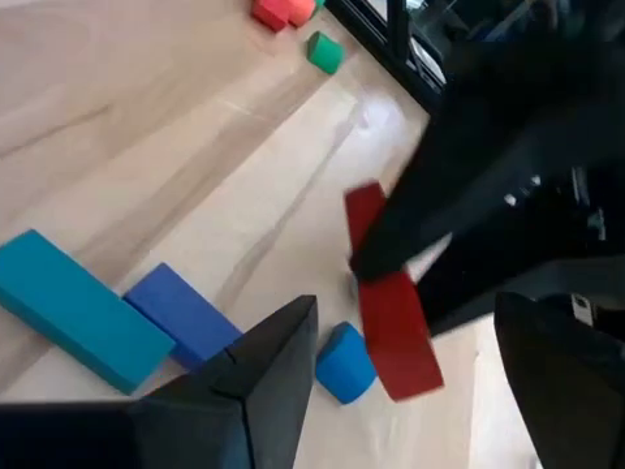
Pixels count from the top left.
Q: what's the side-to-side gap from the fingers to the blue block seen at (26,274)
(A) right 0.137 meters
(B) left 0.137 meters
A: (B)
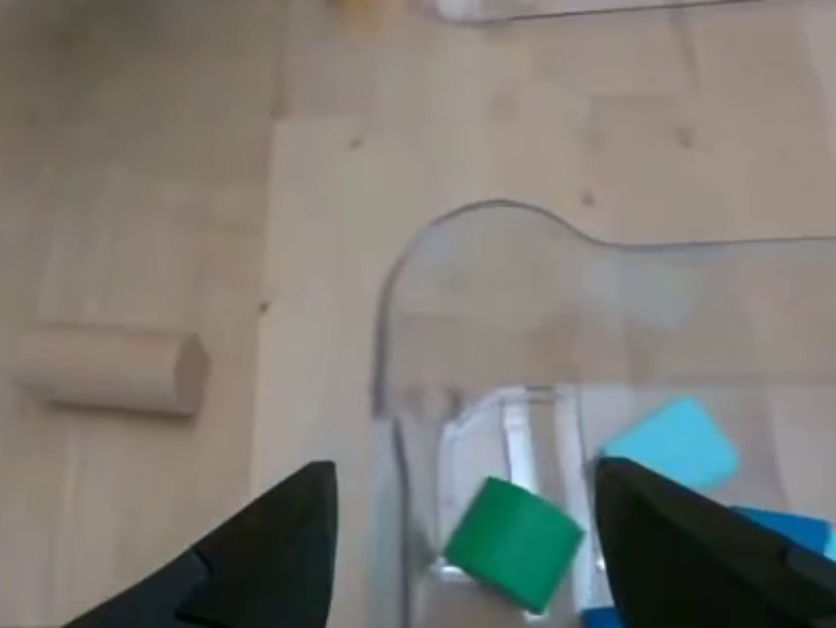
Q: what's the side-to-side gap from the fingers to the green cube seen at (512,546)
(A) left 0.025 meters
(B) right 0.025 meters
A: (B)
